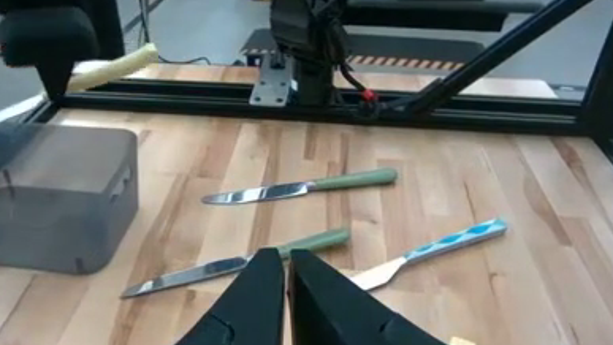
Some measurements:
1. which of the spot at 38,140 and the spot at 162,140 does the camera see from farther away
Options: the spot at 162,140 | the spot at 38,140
the spot at 162,140
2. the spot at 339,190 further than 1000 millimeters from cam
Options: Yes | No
No
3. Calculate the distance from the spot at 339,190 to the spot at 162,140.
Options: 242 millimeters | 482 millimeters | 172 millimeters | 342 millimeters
242 millimeters
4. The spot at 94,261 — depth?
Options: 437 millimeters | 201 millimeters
437 millimeters
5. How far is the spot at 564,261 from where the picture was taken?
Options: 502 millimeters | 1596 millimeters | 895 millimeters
502 millimeters
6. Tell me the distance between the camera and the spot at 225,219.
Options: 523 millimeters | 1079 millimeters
523 millimeters
